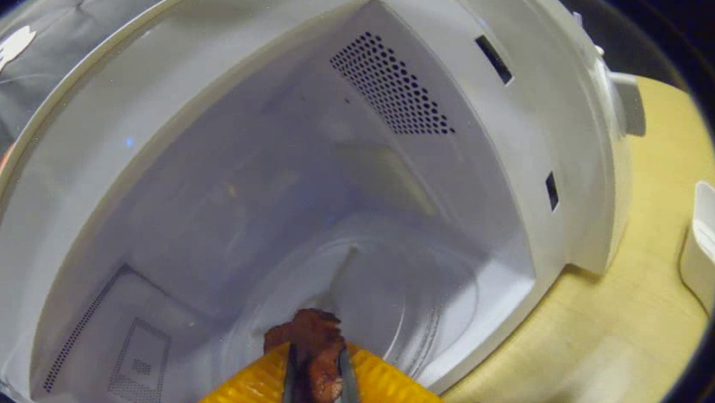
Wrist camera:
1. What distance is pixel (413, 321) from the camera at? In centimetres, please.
Seen from the camera, pixel (413, 321) lies at a depth of 16.8 centimetres.
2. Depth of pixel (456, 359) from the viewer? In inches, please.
In this image, the depth of pixel (456, 359) is roughly 5.1 inches.
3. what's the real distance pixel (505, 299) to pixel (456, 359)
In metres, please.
From pixel (505, 299) to pixel (456, 359) it is 0.052 metres.
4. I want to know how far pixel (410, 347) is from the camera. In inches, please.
Looking through the camera, pixel (410, 347) is about 5.9 inches away.
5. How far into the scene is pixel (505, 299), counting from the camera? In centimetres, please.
The z-distance from the camera to pixel (505, 299) is 14.5 centimetres.
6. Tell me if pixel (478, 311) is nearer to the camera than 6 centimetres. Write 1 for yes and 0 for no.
0
